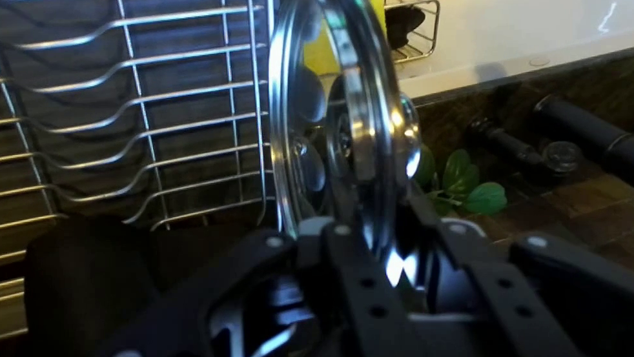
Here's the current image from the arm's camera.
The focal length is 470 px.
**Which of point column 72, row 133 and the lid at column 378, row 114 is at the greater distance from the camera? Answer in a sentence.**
Seen from the camera, of point column 72, row 133 and the lid at column 378, row 114 the further one is point column 72, row 133.

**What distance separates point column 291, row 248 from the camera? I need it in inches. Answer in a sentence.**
Relative to the camera, point column 291, row 248 sits at a depth of 4.8 inches.

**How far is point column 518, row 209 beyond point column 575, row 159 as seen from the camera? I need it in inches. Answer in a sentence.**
The front-to-back separation from point column 575, row 159 back to point column 518, row 209 is 4.6 inches.

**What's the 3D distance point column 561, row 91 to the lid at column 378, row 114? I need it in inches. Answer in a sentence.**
The direct distance between point column 561, row 91 and the lid at column 378, row 114 works out to 22.1 inches.

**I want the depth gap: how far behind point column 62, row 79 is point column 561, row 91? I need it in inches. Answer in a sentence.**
Measured from the camera, point column 561, row 91 sits behind point column 62, row 79 by 10.9 inches.

